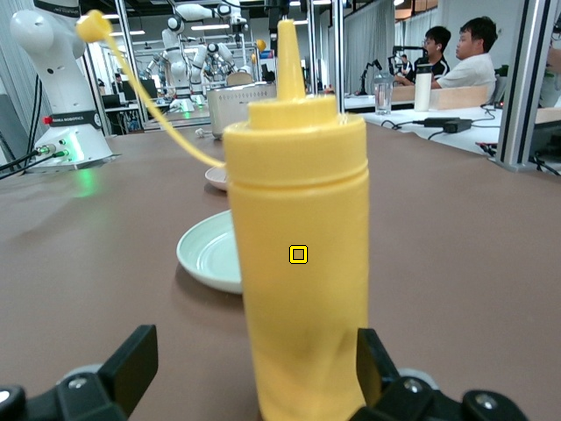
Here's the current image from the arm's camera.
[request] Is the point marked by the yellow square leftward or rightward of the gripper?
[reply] right
